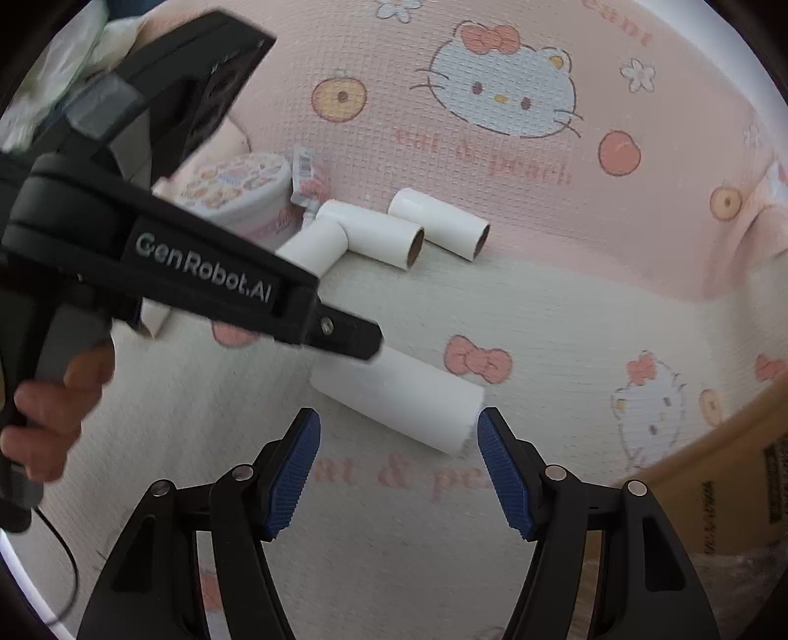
(1) I'm about to grab the smaller tube located at (387, 239). How wide is it? (in centimeters) Just the number.
Solution: 4.1
(2) How much distance separates the camera from the smaller tube located at (387, 239)? (in centimeters) Just the number.
Solution: 25.0
